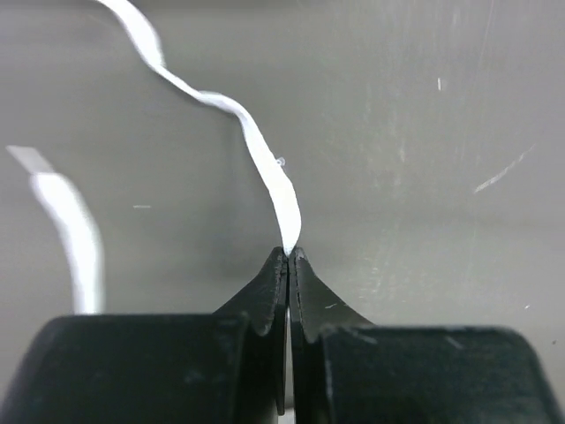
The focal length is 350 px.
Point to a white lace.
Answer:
[265, 163]

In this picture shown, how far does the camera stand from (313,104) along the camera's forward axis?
0.16m

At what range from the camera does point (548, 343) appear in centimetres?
17.7

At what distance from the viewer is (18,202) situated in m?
0.17

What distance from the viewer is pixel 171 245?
0.563 ft

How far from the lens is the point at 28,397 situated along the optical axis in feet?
0.10

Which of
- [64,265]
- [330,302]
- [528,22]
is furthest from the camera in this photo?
[64,265]

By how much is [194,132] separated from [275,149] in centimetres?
3.9

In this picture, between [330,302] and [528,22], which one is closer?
[330,302]

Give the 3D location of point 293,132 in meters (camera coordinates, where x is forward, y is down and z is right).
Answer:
(0.159, -0.037, 0.003)

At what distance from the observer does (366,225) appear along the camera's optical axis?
0.17 meters

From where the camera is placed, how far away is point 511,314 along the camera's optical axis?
17.4 centimetres

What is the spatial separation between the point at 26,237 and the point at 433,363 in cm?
20.4

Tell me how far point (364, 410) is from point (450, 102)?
15.7 cm

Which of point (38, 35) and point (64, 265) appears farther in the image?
point (64, 265)

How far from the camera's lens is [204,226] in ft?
0.56

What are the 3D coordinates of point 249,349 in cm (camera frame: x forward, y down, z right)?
(4.2, 1.7, -0.5)

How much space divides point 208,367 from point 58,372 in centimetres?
1.4
